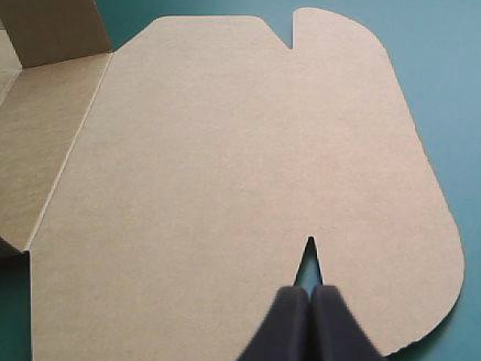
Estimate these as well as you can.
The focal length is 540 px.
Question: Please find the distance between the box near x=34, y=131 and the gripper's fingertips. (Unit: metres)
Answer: roughly 0.406 meters

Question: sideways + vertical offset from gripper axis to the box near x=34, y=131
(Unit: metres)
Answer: left: 0.221 meters, then down: 0.049 meters

